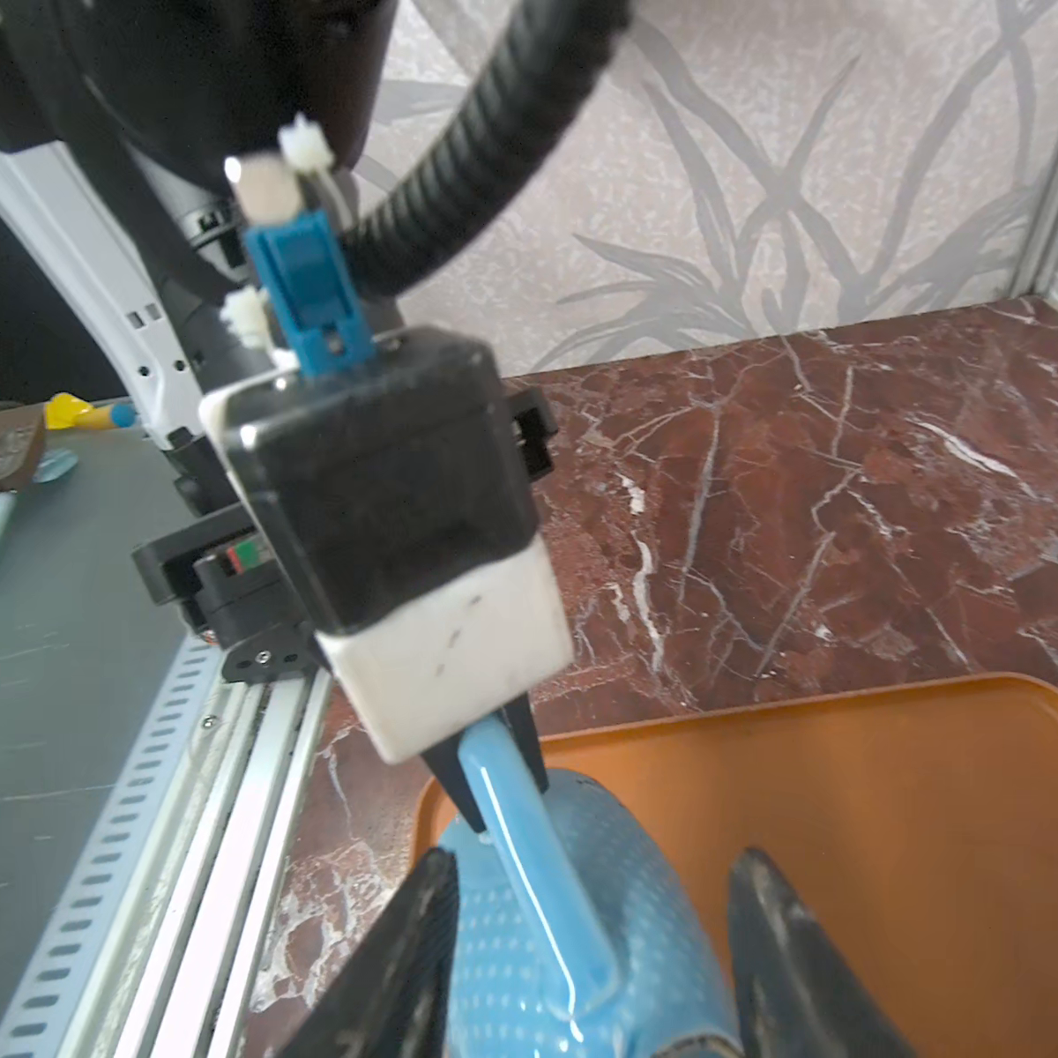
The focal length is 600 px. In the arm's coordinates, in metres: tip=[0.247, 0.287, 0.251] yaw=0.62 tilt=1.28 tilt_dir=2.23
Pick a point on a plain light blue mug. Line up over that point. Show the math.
Plain light blue mug: at (586, 967)
Where the gripper would land: (604, 962)
Offset right in the picture ~ -0.003 m
Offset up in the picture ~ -0.001 m
Picture right, in the arm's axes = (cos(yaw), sin(yaw)) = (cos(0.62), sin(0.62)) = (0.814, 0.581)
Picture up, in the arm's axes = (-sin(yaw), cos(yaw)) = (-0.581, 0.814)
Move = offset right * picture right + offset up * picture up = -0.003 * (0.814, 0.581) + (-0.001) * (-0.581, 0.814) = (-0.002, -0.003) m
New position = tip + move = (0.247, 0.287) + (-0.002, -0.003) = (0.245, 0.284) m
Distance to move = sqrt((-0.002)**2 + (-0.003)**2) = 0.004 m
Already lined up (within 0.02 m)? 0.004 < 0.02, so yes
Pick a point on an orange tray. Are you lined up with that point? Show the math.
Orange tray: at (992, 872)
Where the gripper would land: (604, 962)
Offset right in the picture ~ 0.180 m
Offset up in the picture ~ 0.069 m
Picture right, in the arm's axes = (cos(yaw), sin(yaw)) = (cos(0.62), sin(0.62)) = (0.814, 0.581)
Picture up, in the arm's axes = (-sin(yaw), cos(yaw)) = (-0.581, 0.814)
Move = offset right * picture right + offset up * picture up = 0.180 * (0.814, 0.581) + 0.069 * (-0.581, 0.814) = (0.106, 0.161) m
New position = tip + move = (0.247, 0.287) + (0.106, 0.161) = (0.353, 0.448) m
Distance to move = sqrt(0.106**2 + 0.161**2) = 0.193 m
Lined up (within 0.02 m)? 0.193 >= 0.02, so no
